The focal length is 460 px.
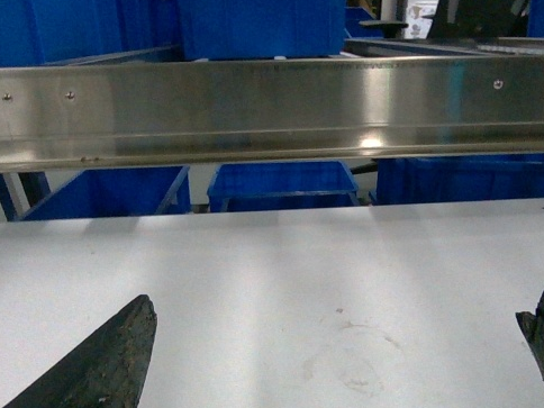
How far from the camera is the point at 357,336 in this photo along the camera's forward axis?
362 millimetres

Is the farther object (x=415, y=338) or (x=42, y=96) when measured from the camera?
(x=42, y=96)

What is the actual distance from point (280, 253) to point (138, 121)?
190 millimetres

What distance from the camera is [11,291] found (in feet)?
1.44

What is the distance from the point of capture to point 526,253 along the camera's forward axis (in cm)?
44.8

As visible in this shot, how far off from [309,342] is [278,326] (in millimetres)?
32

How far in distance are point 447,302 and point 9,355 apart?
1.190ft

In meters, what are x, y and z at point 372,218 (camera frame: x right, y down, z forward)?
(0.116, 0.017, 0.516)

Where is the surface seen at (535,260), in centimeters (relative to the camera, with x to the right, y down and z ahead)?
(26.6, 5.7, 43.8)

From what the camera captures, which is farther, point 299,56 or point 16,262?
point 299,56

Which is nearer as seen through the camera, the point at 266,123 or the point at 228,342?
the point at 228,342

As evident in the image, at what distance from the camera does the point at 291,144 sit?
18.30 inches

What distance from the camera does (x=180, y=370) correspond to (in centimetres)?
34.5

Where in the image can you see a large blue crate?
(257, 3)

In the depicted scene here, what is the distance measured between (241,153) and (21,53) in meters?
0.28

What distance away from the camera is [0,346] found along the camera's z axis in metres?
0.38

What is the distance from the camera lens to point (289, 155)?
1.546 ft

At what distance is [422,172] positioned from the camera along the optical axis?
0.80 metres
